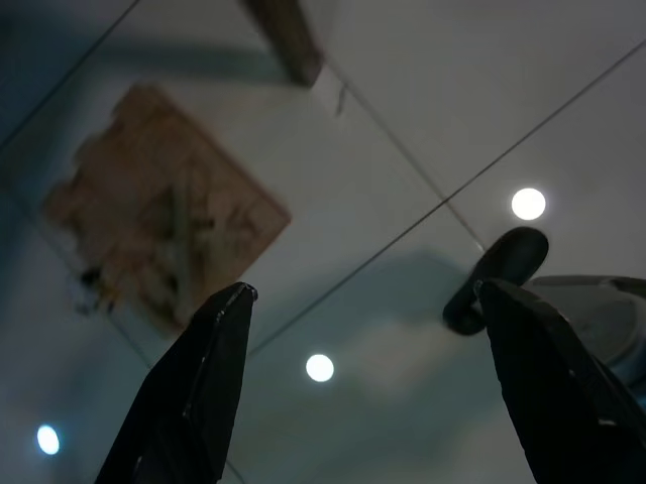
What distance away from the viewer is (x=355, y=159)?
63.2 centimetres

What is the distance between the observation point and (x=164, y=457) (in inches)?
2.60

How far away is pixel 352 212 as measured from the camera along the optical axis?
2.086 ft

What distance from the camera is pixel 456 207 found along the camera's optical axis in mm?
613

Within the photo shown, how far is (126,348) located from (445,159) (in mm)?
622

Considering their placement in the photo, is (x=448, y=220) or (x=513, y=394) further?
(x=448, y=220)

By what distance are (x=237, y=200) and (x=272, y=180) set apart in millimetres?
63

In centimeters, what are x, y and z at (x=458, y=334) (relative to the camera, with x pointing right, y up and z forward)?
(19.3, -14.2, 61.8)

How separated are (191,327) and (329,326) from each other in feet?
1.889

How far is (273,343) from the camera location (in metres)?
0.661

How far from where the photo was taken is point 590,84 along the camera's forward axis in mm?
590

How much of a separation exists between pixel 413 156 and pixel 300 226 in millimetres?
202

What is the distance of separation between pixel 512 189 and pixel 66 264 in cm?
77.0

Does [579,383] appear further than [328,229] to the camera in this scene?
No

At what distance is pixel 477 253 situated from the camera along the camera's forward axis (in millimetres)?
613

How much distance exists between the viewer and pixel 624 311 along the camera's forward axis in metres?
0.277

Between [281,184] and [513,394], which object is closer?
[513,394]

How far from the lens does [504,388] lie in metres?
0.097

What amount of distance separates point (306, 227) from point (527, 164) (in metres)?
0.339

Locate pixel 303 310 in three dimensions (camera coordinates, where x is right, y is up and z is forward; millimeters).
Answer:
(-42, -112, 652)

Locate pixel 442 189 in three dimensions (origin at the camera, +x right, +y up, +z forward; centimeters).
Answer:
(16.8, 7.5, 61.6)
